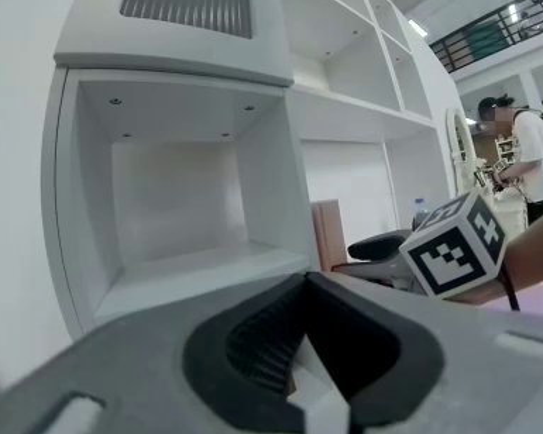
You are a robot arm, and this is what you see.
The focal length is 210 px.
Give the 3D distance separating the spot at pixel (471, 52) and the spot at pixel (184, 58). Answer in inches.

194.0in

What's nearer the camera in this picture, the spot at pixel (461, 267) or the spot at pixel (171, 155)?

The spot at pixel (461, 267)

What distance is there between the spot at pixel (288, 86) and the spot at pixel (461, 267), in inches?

12.0in

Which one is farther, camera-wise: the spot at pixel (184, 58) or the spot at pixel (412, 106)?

The spot at pixel (412, 106)

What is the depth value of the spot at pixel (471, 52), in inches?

81.5in

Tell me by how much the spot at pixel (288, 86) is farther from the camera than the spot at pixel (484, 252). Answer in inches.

5.8in

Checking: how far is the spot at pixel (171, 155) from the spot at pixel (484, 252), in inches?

20.8in

